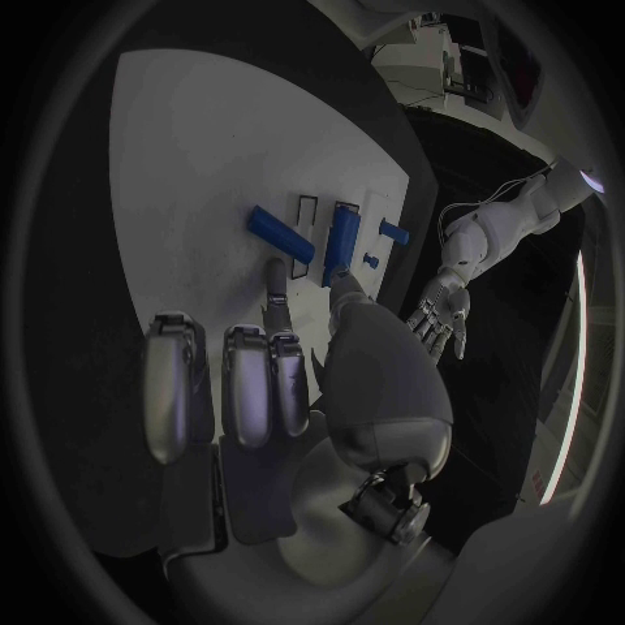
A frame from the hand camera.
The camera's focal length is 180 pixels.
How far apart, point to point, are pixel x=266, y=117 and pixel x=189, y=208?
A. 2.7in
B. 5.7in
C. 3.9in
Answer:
A
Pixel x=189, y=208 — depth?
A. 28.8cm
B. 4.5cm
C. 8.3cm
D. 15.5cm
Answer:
C
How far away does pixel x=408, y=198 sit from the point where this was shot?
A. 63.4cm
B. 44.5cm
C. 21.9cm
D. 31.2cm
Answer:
D
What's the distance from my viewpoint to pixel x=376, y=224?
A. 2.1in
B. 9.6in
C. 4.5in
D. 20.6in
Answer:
B
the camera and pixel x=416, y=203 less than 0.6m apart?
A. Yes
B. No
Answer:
A
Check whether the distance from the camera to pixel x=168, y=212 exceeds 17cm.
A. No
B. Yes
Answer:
A
